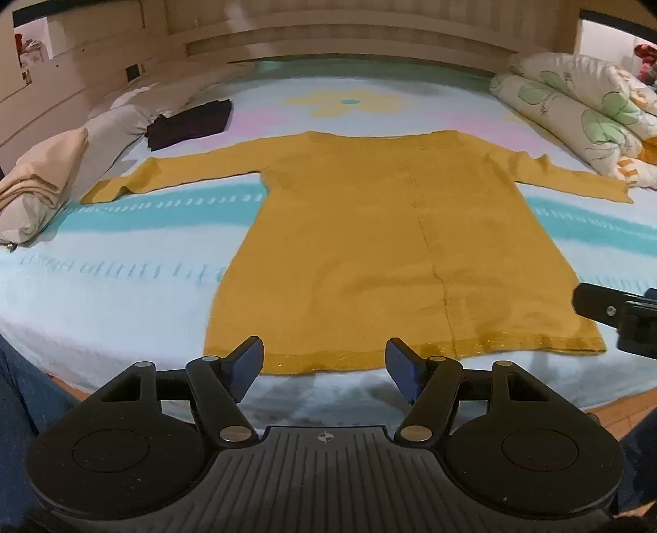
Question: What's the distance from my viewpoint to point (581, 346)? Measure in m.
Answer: Approximately 0.225 m.

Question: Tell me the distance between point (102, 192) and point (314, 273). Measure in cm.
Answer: The distance is about 45.5 cm.

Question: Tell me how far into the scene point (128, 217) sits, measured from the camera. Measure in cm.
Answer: About 39.1 cm.

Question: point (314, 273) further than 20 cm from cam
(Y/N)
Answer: Y

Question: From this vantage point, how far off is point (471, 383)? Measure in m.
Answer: 0.091 m or so.

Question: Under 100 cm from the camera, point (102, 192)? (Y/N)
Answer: Y

